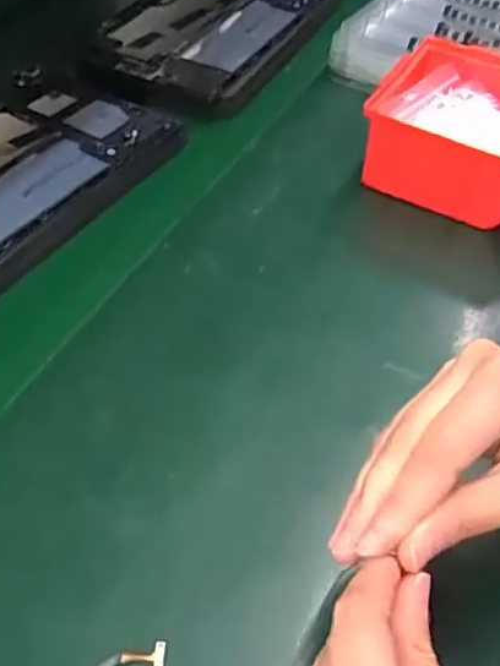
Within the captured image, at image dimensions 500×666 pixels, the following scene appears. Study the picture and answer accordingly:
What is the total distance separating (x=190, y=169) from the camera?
0.523 metres

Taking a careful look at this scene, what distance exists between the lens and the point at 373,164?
19.31 inches

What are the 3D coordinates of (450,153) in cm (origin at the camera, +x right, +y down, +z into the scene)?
(13.2, -11.9, 45.3)

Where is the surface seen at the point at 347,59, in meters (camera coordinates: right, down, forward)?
(0.084, -0.238, 0.592)

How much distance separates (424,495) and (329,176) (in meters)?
0.339

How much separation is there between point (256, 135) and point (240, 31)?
0.144 m

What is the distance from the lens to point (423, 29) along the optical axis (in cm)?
60.9

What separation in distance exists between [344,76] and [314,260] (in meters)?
0.228

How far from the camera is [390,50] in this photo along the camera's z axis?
593 mm

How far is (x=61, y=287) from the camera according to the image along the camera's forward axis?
1.442 feet

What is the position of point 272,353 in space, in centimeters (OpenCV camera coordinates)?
(1.4, 1.0, 42.0)

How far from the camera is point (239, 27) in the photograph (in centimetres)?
64.6

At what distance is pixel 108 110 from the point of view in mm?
548

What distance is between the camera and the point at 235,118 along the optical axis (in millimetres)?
575

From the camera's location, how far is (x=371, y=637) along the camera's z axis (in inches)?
8.56

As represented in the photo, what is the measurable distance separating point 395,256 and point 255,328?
0.115 m
